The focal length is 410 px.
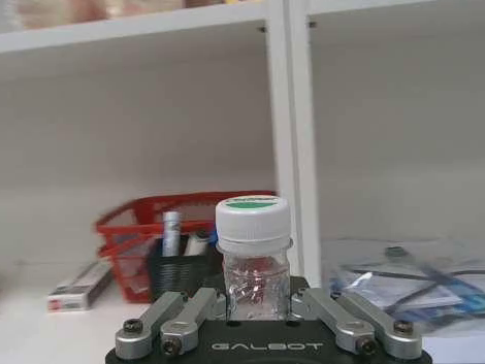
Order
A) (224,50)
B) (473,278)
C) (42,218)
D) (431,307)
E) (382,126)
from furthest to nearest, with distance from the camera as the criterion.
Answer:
(42,218), (382,126), (224,50), (473,278), (431,307)

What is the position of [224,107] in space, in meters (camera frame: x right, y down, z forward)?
(-0.029, -0.118, 0.640)

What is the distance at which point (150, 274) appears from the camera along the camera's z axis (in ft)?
1.340

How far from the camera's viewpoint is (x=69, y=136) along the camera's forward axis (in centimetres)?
68.0

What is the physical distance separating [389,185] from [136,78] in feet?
1.425

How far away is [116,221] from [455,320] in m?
0.457

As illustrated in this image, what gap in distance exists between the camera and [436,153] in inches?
24.25

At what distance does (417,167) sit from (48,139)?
607mm

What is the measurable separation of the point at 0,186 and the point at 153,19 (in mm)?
502

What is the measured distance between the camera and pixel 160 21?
394 mm

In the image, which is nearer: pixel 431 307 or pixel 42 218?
pixel 431 307

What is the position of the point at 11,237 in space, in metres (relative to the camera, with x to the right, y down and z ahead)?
(-0.426, 0.104, 0.729)

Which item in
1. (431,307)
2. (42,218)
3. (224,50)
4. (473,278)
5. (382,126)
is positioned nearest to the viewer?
(431,307)

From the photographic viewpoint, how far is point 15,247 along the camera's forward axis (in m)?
0.732

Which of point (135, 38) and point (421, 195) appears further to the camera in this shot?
point (421, 195)

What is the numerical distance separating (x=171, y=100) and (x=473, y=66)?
44.9cm

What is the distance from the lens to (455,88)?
594 mm

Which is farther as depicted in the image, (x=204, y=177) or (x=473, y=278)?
(x=204, y=177)

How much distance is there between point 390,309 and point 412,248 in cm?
20.7

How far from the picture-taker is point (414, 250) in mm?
577

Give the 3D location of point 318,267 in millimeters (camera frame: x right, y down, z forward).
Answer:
(80, 91, 424)

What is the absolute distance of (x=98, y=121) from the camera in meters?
0.669

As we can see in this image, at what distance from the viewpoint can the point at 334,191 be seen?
0.646m
